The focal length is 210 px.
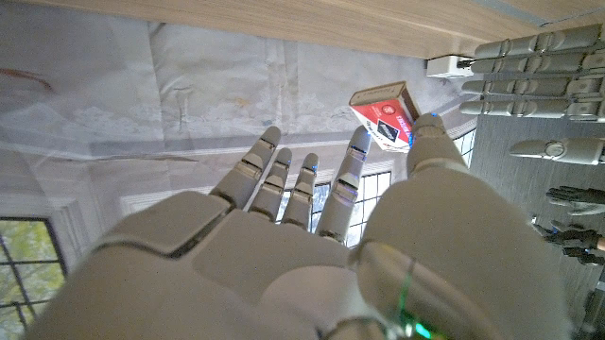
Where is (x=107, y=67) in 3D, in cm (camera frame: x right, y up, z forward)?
(-30.4, 15.5, 32.1)

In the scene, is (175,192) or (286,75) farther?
(286,75)

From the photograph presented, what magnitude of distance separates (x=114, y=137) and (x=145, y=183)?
3.14 inches

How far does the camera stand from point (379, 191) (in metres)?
0.646

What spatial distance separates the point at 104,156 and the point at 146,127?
7.4 centimetres

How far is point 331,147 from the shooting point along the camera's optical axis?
528mm

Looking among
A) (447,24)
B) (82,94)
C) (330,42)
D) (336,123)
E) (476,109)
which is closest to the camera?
(476,109)

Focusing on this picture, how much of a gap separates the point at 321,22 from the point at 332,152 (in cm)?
25.8

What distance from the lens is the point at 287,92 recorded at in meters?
0.457

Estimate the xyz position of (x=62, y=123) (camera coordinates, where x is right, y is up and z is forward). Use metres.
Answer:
(-0.355, 0.073, 0.307)

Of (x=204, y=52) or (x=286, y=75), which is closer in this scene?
(x=204, y=52)

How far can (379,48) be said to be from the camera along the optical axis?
0.512 meters

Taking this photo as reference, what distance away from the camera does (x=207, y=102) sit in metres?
0.390

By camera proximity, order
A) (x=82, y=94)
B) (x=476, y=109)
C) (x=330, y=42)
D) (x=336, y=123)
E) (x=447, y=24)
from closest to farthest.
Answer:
(x=476, y=109)
(x=82, y=94)
(x=447, y=24)
(x=330, y=42)
(x=336, y=123)

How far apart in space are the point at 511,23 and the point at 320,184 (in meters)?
0.466

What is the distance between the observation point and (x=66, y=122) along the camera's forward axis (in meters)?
0.309

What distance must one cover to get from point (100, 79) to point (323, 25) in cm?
36.4

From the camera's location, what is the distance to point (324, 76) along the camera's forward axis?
49.3 centimetres

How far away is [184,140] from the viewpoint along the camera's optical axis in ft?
1.255

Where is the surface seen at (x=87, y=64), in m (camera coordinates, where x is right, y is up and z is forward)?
(-0.322, 0.153, 0.310)

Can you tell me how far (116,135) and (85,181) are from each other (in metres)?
0.082

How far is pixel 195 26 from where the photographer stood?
1.198 ft
